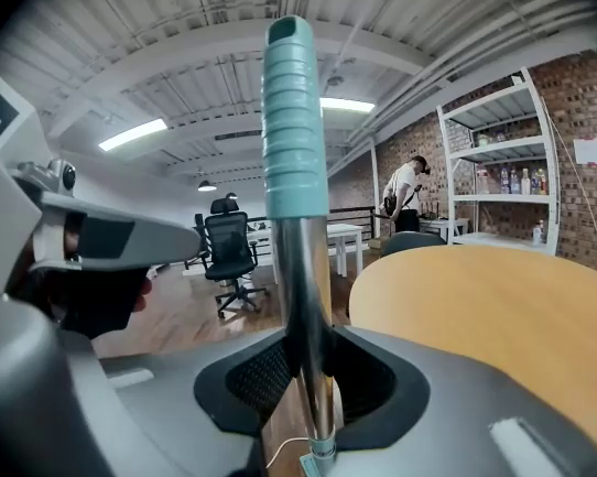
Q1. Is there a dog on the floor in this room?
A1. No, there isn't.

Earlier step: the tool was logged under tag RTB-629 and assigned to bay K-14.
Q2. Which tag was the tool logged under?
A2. RTB-629

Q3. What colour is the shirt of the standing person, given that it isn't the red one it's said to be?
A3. White

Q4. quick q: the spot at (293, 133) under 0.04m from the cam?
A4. No.

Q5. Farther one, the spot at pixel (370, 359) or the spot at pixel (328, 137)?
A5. The spot at pixel (328, 137) is further.

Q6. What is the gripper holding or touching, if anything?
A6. It is holding a metal pole with a ribbed teal handle.

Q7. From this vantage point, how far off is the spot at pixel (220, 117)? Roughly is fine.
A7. It's about 2.7m away.

